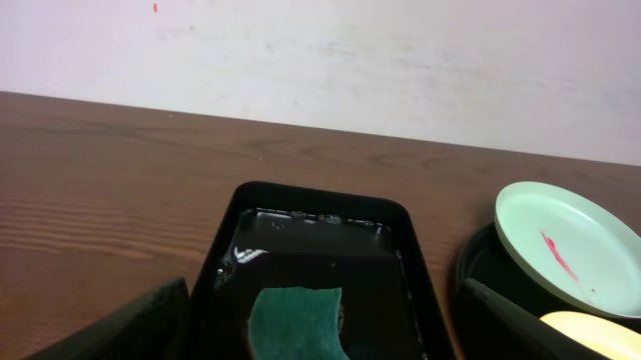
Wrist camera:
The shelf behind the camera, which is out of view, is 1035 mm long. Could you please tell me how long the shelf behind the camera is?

1035 mm

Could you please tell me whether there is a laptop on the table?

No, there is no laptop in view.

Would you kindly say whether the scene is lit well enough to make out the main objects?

Yes, the light is bright enough to make out the main objects clearly.

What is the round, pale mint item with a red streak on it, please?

A plate

Is the sponge at <298, 320> less than 72 millimetres away from the gripper tips or not?

no

